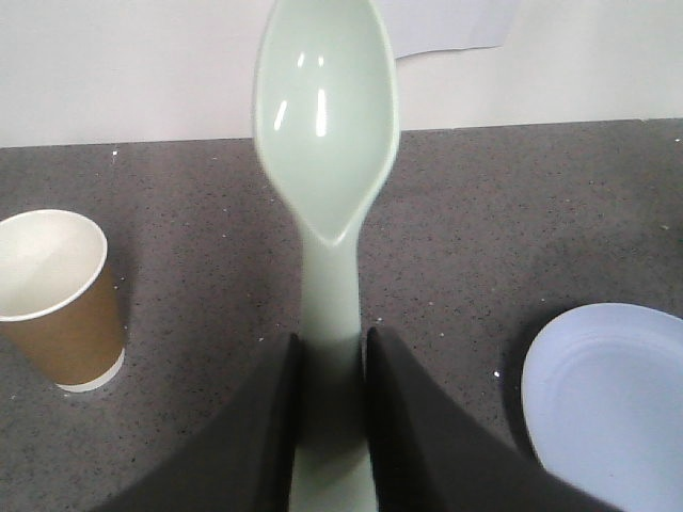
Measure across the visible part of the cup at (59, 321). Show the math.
Real size ~ 14.6 cm
Edges: (39, 210), (72, 392)
Size in the image = sqrt((72 - 39)**2 + (392 - 210)**2) = 185 px
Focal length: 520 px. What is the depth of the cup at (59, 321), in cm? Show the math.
Depth = focal length * real size / size in the image = 520 * 14.6 / 185 = 41.0 cm
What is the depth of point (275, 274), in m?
0.514
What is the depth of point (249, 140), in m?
0.646
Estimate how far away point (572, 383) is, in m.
0.448
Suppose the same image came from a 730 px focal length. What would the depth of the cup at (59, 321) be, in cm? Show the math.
Depth = focal length * real size / size in the image = 730 * 14.6 / 185 = 57.6 cm
